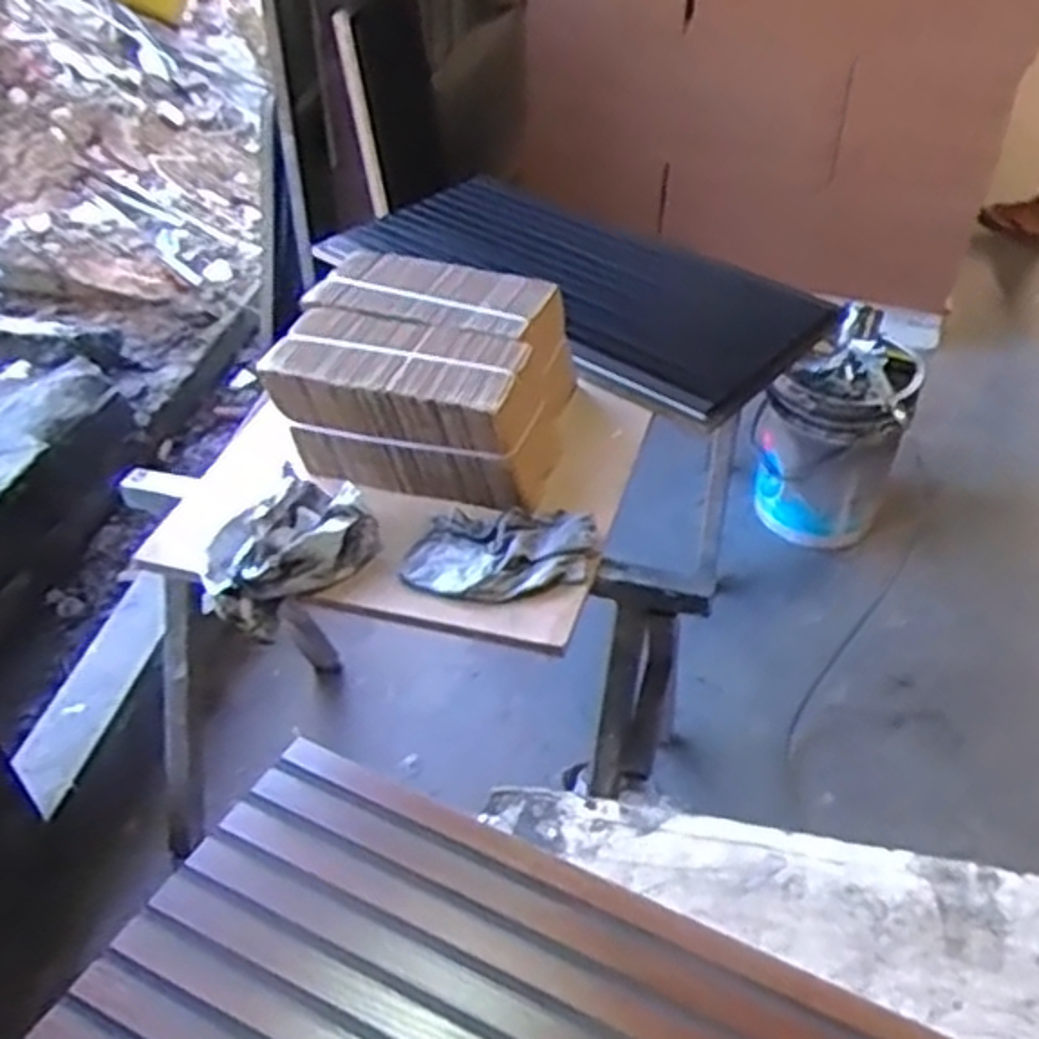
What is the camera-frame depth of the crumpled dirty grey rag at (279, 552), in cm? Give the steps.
Edges: (219, 619), (353, 487)
Actual size across the view ≈ 22.2 cm
Apparent size = √((353 - 219)² + (619 - 487)²) = 188 px
Focal length ≈ 1040 px
Distance = focal length · actual size / apparent size = 1040 · 22.2 / 188 = 122.8 cm
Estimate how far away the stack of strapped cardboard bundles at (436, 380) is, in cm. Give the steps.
Edges: (258, 376), (575, 376)
Actual size across the view ≈ 42.8 cm
Apparent size = 575 - 258 = 317 px
Distance = focal length · actual size / apparent size = 1040 · 42.8 / 317 = 140.4 cm
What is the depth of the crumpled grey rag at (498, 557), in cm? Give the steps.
Edges: (405, 557), (596, 557)
Actual size across the view ≈ 23.2 cm
Apparent size = 596 - 405 = 191 px
Distance = focal length · actual size / apparent size = 1040 · 23.2 / 191 = 126.3 cm
